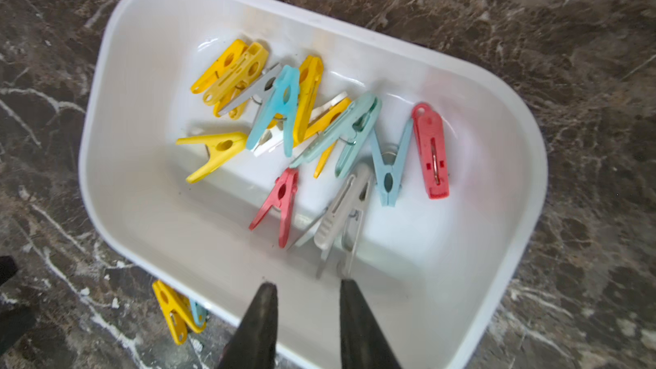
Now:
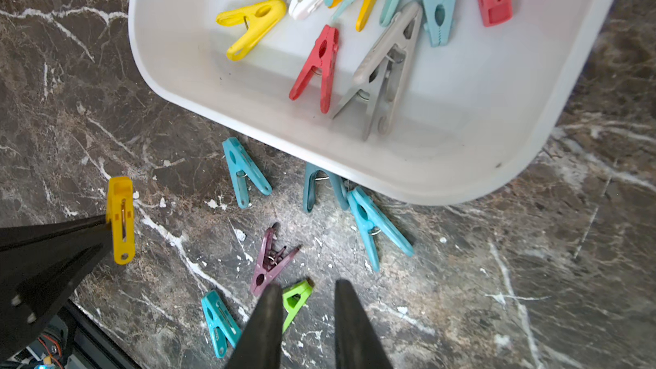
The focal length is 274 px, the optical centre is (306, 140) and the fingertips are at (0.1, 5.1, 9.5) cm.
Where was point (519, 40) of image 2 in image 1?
[455, 217]
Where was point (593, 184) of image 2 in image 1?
[512, 338]
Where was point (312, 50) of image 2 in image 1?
[272, 190]
